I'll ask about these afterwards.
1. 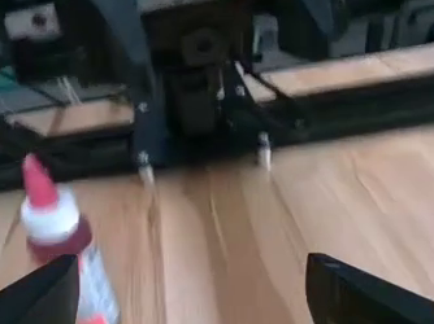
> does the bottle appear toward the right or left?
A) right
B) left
B
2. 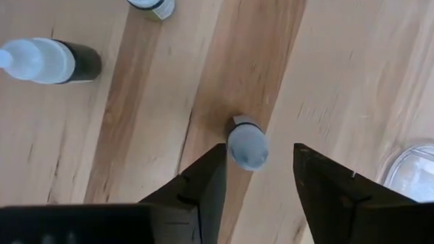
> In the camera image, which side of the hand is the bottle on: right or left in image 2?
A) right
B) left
B
